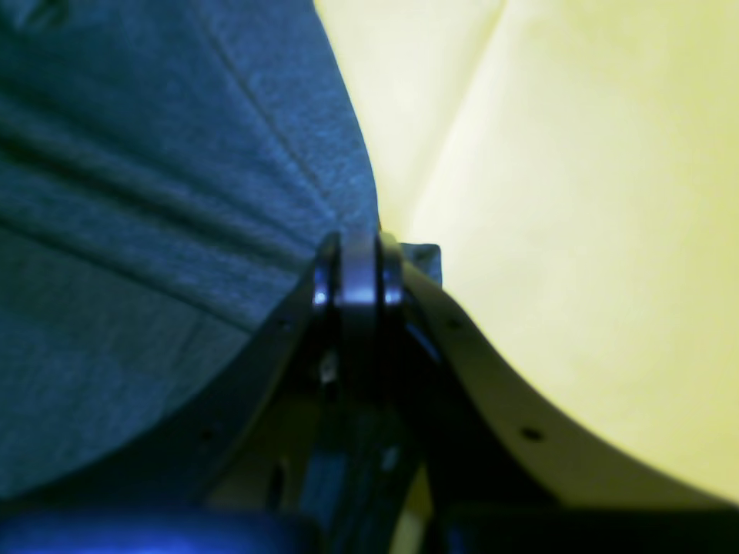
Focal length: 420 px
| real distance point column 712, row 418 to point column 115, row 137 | 26.7 cm. |
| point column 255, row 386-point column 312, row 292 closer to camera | Point column 255, row 386. |
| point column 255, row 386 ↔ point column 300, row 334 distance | 1.6 cm. |
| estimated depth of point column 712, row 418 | 18.9 cm. |
